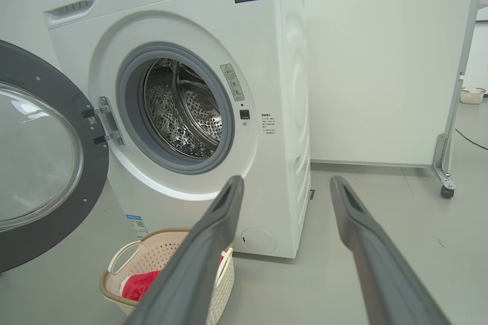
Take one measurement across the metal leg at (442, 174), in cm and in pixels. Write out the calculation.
True size: about 25.0 cm
Edge pixels: (437, 141), (447, 197)
Size in pixels = sqrt((447 - 437)^2 + (197 - 141)^2) = 57 px
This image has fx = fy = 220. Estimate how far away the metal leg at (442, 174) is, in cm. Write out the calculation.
Distance = focal length * true size / size in pixels = 220 * 25.0 / 57 = 96.5 cm
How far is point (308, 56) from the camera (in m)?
0.913
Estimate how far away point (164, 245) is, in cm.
65.5
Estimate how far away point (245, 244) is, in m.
0.683
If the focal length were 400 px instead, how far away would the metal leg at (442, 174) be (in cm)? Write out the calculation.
Distance = focal length * true size / size in pixels = 400 * 25.0 / 57 = 175.4 cm
